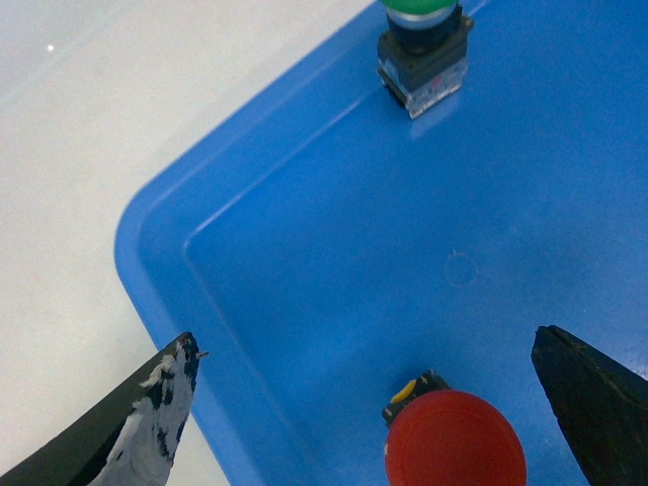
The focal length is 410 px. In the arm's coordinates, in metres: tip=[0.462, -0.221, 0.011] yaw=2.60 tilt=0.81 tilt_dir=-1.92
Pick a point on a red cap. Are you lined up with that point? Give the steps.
Red cap: at (449, 439)
Going straight down, the gripper lands at: (395, 352)
Gap right in the image ≈ 0.018 m
Gap up in the image ≈ -0.026 m
Image right, in the arm's axes = (cos(yaw), sin(yaw)) = (cos(2.60), sin(2.60)) = (-0.857, 0.516)
Image up, in the arm's axes = (-sin(yaw), cos(yaw)) = (-0.516, -0.857)
Move = gap right × image right + gap up × image up = 0.018 × (-0.857, 0.516) + (-0.026) × (-0.516, -0.857) = (-0.002, 0.032) m
Goal = tip + move = (0.462, -0.221) + (-0.002, 0.032) = (0.460, -0.189) m
Distance to move = √((-0.002)² + 0.032²) = 0.032 m
Lined up (within 0.02 m)? 0.032 ≥ 0.02, so no
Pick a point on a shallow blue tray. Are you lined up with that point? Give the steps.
Shallow blue tray: at (347, 247)
Going straight down, the gripper lands at: (395, 352)
Gap right in the image ≈ -0.021 m
Gap up in the image ≈ 0.052 m
Image right, in the arm's axes = (cos(yaw), sin(yaw)) = (cos(2.60), sin(2.60)) = (-0.857, 0.516)
Image up, in the arm's axes = (-sin(yaw), cos(yaw)) = (-0.516, -0.857)
Move = gap right × image right + gap up × image up = -0.021 × (-0.857, 0.516) + 0.052 × (-0.516, -0.857) = (-0.009, -0.055) m
Goal = tip + move = (0.462, -0.221) + (-0.009, -0.055) = (0.453, -0.276) m
Distance to move = √((-0.009)² + (-0.055)²) = 0.056 m
Lined up (within 0.02 m)? 0.056 ≥ 0.02, so no
